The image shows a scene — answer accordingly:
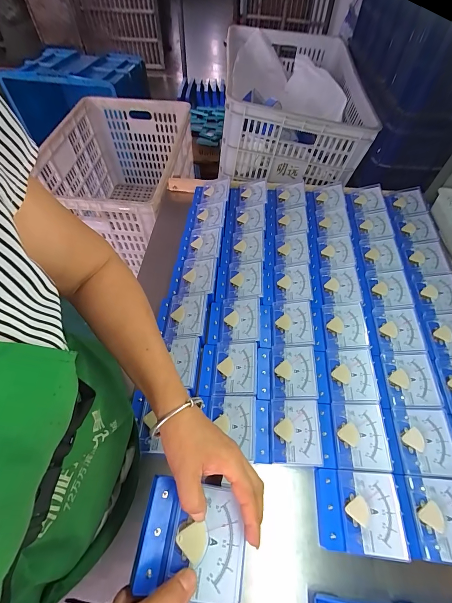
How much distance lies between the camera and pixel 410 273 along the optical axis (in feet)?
1.911

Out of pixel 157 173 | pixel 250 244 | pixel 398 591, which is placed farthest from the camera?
pixel 157 173

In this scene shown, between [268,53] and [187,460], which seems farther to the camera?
[268,53]

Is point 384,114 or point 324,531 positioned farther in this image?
point 384,114

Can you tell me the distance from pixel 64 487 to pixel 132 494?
0.123 m

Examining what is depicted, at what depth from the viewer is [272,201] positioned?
706mm

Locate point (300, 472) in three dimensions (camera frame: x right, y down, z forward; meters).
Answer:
(0.110, 0.252, 0.418)

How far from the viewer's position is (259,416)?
0.443 meters

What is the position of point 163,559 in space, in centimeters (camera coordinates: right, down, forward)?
(-5.8, 23.8, 26.2)

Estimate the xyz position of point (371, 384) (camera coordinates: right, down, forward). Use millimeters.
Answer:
(228, 131, 446)

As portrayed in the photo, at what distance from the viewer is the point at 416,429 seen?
1.372 feet

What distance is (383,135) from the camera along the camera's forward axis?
0.720 m

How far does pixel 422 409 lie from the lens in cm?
43.0

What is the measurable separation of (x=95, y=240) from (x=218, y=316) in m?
0.275

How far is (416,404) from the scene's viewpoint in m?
0.436

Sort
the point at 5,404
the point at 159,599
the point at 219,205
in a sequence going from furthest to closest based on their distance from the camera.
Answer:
the point at 219,205 → the point at 159,599 → the point at 5,404

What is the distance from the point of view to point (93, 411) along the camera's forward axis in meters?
0.305

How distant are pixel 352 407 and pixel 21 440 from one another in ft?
1.385

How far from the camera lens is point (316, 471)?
1.341 feet

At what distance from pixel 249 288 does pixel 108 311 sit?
30.5cm

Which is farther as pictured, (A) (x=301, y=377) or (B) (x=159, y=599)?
(A) (x=301, y=377)

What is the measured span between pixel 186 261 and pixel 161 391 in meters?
0.348

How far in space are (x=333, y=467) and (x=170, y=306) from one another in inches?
14.48
